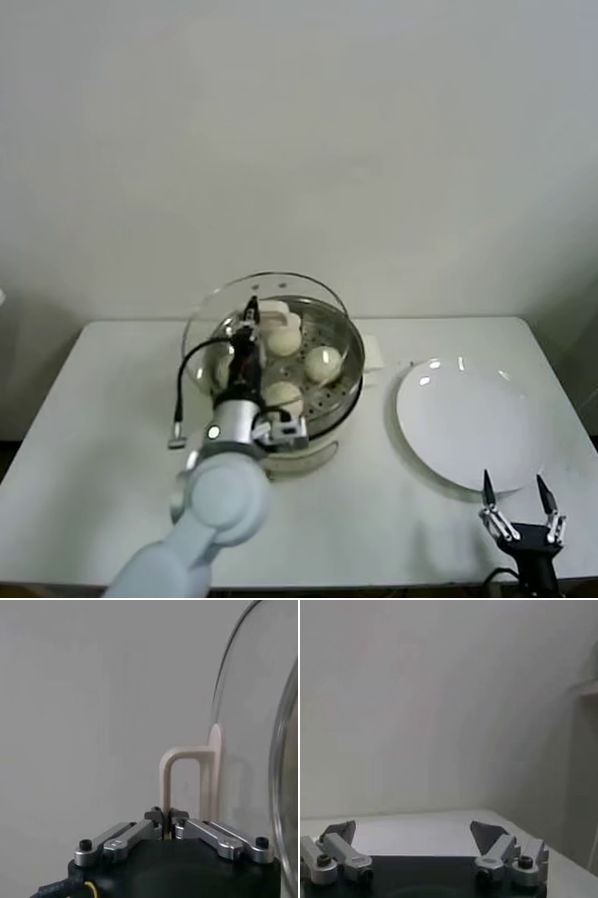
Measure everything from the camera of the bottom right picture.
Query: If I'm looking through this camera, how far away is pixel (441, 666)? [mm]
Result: The camera is 714 mm from pixel (441, 666).
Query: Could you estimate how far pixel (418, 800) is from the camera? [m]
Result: Close to 0.721 m.
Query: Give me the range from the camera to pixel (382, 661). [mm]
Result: I'd estimate 674 mm.
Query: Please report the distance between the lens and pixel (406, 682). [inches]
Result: About 27.3 in from the camera.
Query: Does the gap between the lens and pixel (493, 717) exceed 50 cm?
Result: yes
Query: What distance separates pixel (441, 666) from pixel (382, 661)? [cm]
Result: 13.6 cm
